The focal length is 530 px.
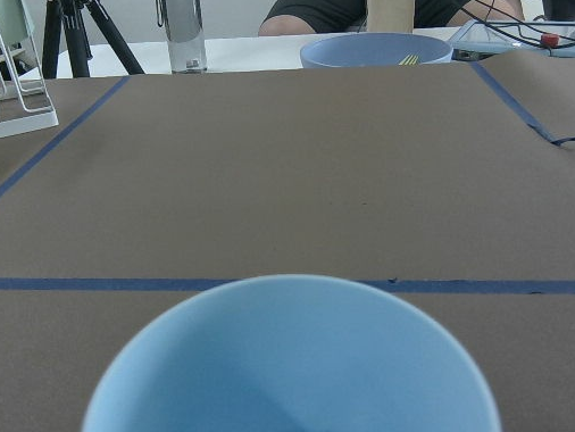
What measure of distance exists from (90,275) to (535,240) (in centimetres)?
24.4

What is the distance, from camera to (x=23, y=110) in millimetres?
510

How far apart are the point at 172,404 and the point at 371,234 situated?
0.203 meters

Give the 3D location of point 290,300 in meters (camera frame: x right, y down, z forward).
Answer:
(0.001, 0.021, 0.132)

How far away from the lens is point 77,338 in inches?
9.59

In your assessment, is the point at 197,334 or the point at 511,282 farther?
the point at 511,282

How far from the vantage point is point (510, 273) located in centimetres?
27.3

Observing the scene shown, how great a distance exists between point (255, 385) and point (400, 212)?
0.692ft

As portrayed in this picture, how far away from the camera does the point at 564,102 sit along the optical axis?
474 millimetres

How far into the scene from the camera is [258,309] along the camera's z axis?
0.131 m

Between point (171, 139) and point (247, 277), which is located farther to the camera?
point (171, 139)

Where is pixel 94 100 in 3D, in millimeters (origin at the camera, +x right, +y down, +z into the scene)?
(-206, -123, 551)

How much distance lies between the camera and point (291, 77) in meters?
0.584

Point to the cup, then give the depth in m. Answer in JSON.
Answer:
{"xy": [288, 378], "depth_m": 0.140}

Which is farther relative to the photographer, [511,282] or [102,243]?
[102,243]

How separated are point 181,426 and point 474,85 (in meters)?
0.487

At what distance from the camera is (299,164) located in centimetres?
39.4

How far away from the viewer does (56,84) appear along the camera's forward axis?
2.003 ft
